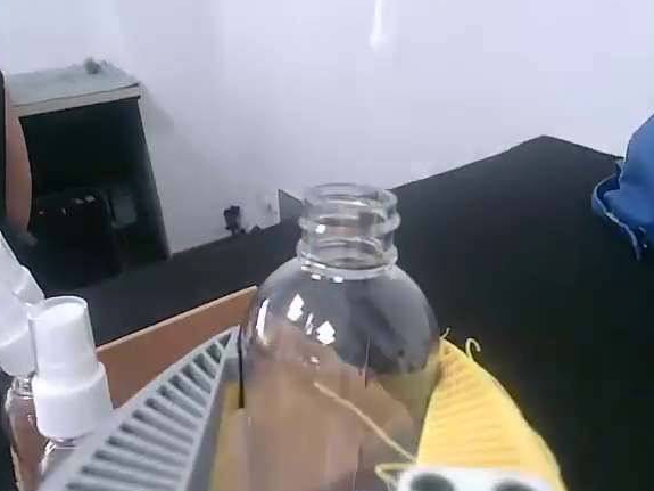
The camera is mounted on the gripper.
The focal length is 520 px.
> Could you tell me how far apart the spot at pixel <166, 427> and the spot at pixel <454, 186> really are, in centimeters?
Approximately 63.1 cm.
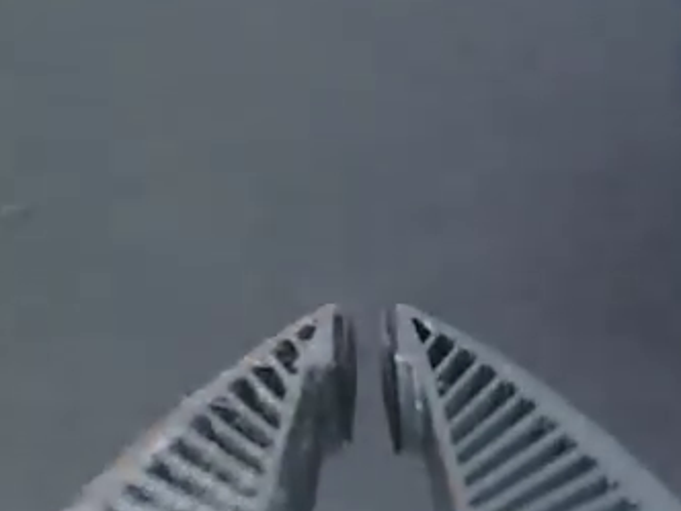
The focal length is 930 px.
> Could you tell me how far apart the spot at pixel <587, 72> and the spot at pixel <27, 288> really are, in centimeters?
Approximately 17.3 cm.
